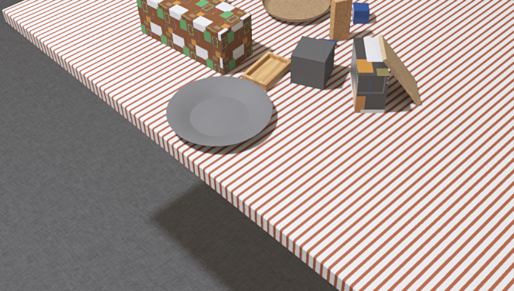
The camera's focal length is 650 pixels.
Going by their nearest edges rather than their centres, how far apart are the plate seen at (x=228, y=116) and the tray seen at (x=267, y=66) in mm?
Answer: 13
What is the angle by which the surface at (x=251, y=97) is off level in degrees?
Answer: 23
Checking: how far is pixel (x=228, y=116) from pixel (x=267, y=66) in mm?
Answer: 144
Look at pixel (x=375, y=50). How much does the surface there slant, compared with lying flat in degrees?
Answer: 0
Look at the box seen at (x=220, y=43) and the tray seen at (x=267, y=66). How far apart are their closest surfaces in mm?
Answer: 28
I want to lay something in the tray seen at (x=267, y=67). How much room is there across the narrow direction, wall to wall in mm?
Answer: 40
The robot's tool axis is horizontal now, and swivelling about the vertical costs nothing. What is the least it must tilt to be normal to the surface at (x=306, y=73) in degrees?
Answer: 0
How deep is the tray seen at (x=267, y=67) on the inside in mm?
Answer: 8
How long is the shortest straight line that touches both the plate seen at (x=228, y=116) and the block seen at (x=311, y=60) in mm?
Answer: 60
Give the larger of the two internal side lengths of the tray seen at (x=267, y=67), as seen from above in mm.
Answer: 71
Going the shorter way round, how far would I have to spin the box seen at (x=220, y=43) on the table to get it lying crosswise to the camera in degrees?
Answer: 40
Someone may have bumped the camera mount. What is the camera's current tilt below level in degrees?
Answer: 44
